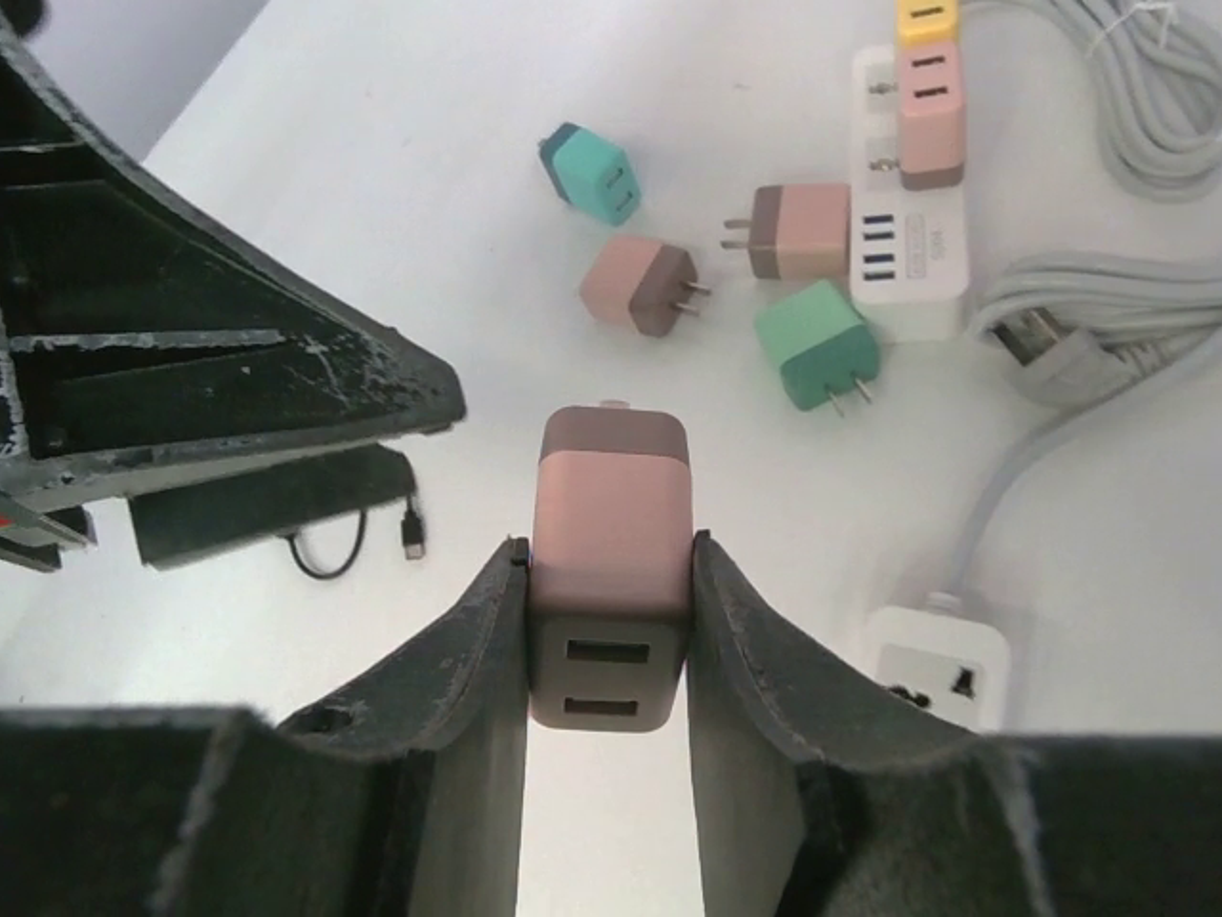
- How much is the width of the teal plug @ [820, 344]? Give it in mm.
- 43 mm
